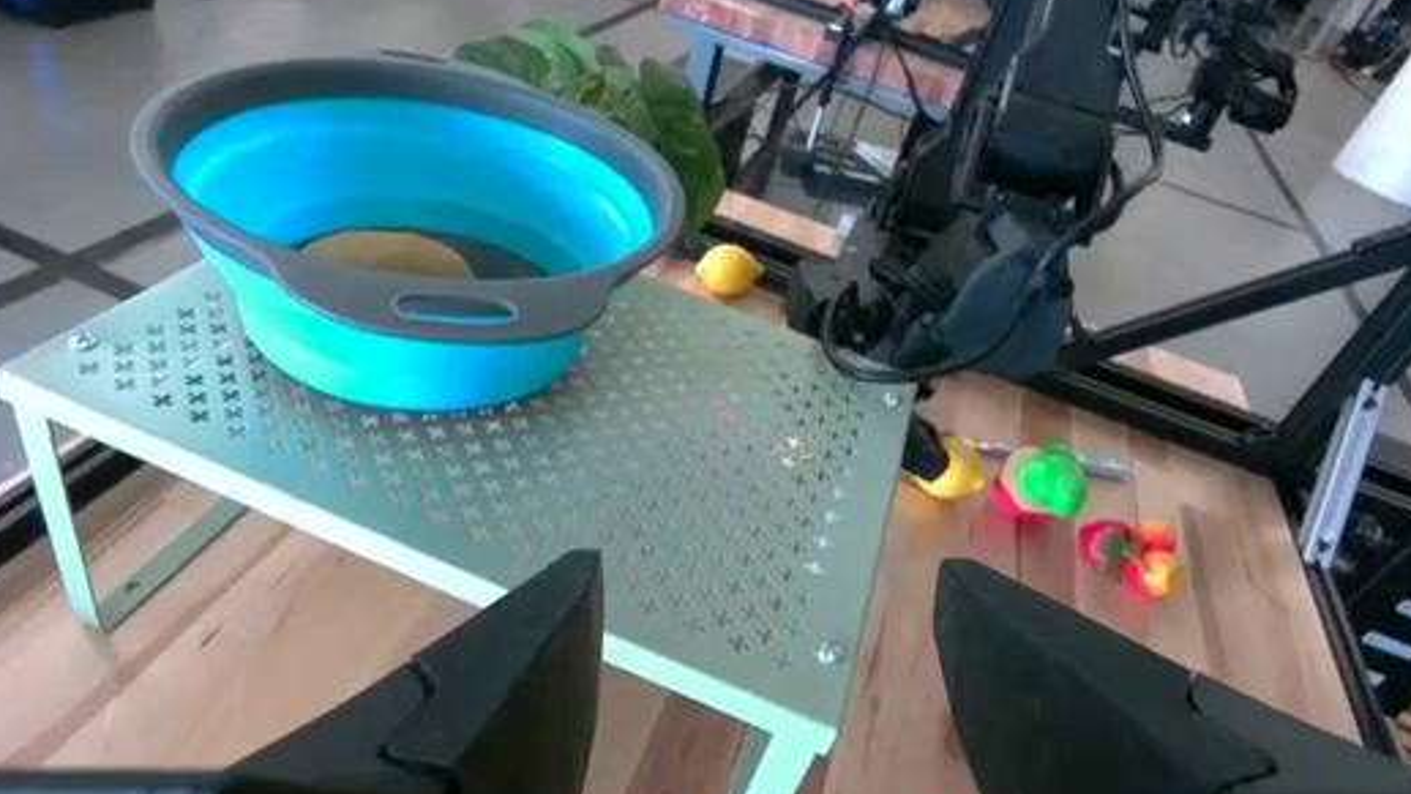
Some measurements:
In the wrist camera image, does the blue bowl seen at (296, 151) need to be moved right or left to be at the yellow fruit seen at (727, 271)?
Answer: right
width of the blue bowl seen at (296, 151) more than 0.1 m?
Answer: yes
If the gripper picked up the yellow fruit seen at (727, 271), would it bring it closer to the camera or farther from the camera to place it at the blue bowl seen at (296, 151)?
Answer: closer
